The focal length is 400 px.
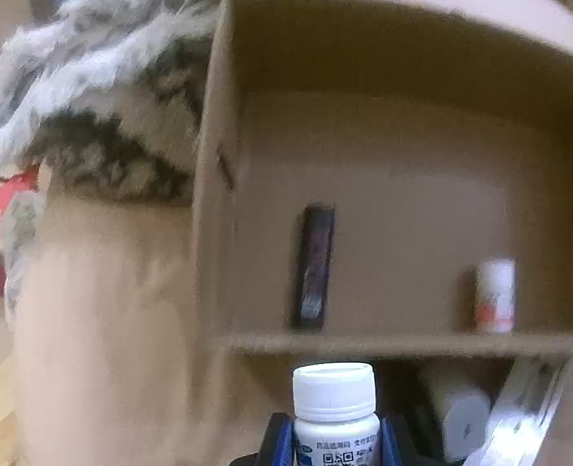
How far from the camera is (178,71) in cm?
25.7

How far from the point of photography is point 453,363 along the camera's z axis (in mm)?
222

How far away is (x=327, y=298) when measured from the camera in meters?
0.25

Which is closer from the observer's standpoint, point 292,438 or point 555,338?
point 292,438

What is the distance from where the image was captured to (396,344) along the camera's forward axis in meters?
0.17

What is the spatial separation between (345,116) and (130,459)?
0.27 metres

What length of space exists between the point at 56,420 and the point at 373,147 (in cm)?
28.3

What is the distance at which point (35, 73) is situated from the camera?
0.29 m

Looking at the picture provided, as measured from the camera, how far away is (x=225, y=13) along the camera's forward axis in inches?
7.25

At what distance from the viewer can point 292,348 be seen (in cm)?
15.7

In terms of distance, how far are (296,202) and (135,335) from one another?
0.14 meters

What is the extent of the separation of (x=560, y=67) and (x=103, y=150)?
317 mm

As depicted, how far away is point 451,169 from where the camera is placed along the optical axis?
27.8 cm

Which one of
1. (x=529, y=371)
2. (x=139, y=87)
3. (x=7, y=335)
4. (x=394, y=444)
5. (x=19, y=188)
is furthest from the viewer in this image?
(x=19, y=188)

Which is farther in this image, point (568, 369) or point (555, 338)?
point (568, 369)

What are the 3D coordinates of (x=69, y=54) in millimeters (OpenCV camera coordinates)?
(-191, -166, 290)

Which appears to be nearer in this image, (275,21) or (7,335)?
(275,21)

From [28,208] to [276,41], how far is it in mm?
659

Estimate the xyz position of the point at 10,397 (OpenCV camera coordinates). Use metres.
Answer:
(-0.474, 0.235, 0.510)

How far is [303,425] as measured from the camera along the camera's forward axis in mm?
99

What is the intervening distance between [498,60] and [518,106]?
6.8cm

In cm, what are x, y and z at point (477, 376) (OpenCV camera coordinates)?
(12.5, 9.1, 22.9)

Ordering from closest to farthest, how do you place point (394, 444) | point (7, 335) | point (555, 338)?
point (394, 444)
point (555, 338)
point (7, 335)
